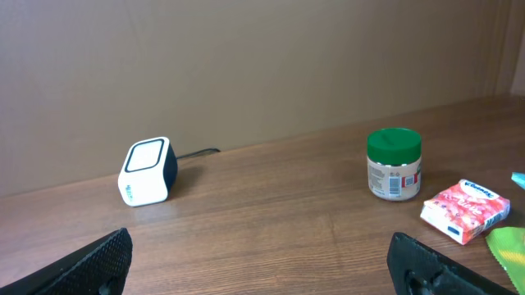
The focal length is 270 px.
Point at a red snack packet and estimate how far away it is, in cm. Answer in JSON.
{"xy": [465, 209], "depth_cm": 29.1}
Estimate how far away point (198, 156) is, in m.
0.645
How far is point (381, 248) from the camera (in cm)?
29.8
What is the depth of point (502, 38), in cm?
53.8
